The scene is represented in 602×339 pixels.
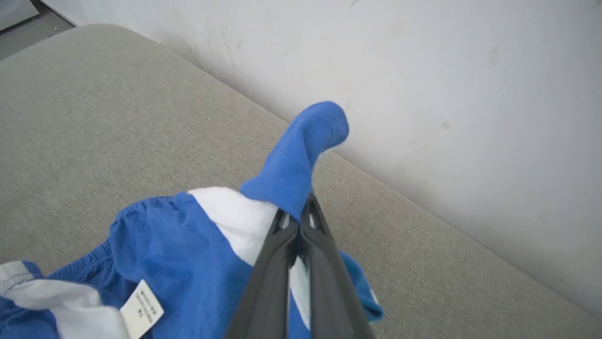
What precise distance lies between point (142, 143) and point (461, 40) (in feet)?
1.20

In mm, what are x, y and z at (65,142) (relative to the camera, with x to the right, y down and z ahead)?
(-294, -33, 279)

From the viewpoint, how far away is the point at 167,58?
1.372 feet

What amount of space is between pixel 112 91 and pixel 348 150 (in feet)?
1.27

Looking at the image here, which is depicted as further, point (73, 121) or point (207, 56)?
point (207, 56)

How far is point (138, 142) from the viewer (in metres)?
0.29

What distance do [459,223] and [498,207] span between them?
2.88 inches

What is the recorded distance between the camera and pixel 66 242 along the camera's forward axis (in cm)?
20.9

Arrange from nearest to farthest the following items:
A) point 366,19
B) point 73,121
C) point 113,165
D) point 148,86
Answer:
point 366,19 → point 113,165 → point 73,121 → point 148,86

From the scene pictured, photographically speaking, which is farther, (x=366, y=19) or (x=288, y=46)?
(x=288, y=46)

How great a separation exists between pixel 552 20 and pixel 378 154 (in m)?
0.24

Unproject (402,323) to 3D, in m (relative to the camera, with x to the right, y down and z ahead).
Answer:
(0.093, 0.140, 0.207)

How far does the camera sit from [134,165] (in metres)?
0.27

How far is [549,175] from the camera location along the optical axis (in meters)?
0.23

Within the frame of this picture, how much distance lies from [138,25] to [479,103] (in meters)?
0.75

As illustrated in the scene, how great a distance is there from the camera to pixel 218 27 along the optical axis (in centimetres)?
39.3

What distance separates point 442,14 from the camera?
0.649 ft

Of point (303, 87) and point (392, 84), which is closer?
point (392, 84)

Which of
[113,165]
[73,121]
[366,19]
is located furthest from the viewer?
[73,121]

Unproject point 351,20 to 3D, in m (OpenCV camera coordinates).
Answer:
(0.056, -0.162, 0.251)

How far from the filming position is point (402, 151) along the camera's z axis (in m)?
0.33

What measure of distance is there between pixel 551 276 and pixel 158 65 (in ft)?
2.32

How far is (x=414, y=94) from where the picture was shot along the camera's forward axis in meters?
0.27
